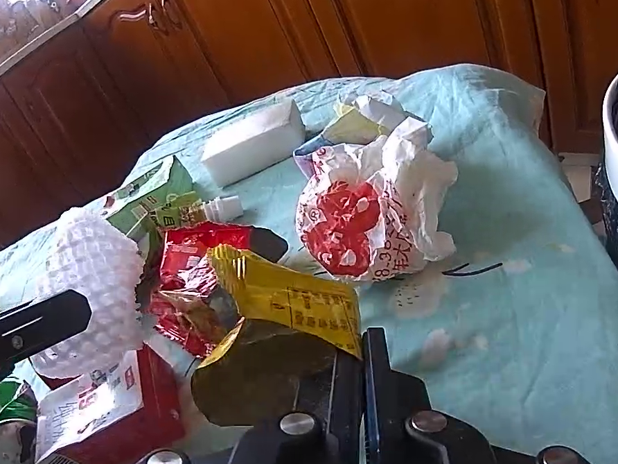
When the red-and-white bag and the yellow snack wrapper are compared by camera distance, the farther is the red-and-white bag.
The true width of the red-and-white bag is 74 mm.
